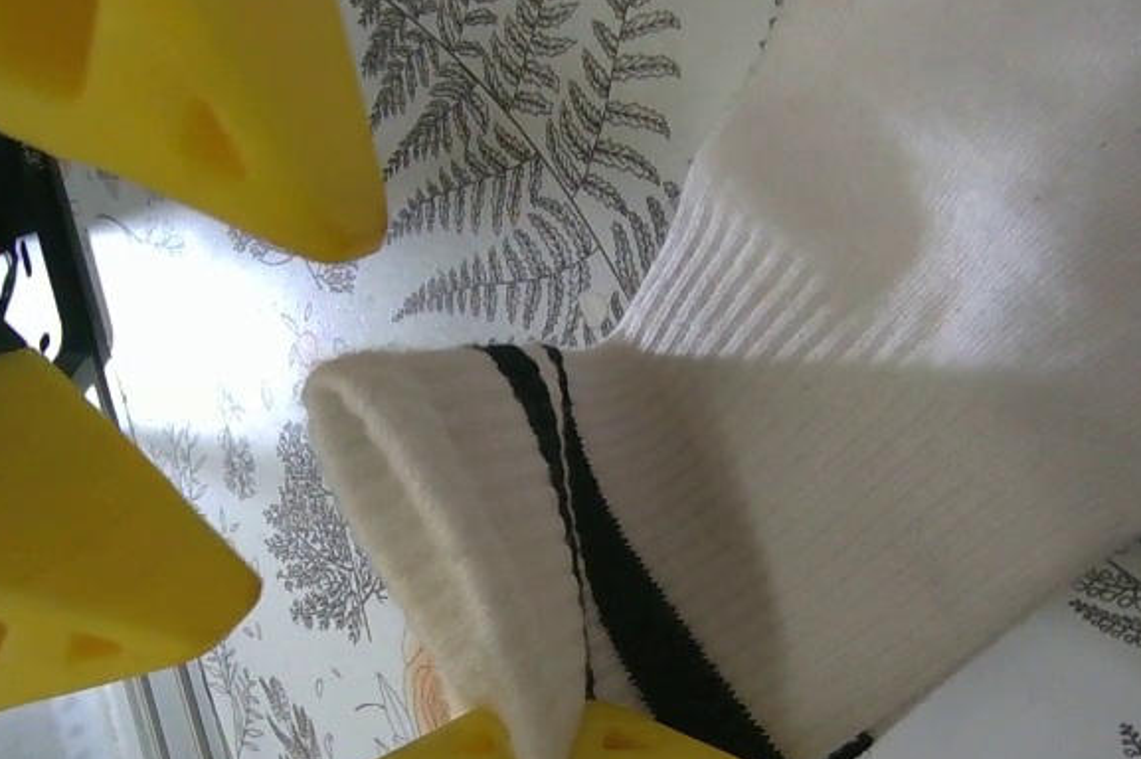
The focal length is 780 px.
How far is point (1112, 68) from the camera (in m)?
0.091
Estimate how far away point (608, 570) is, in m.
0.101
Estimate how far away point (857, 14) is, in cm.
11.1
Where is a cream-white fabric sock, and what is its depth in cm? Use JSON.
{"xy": [867, 420], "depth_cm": 10.0}
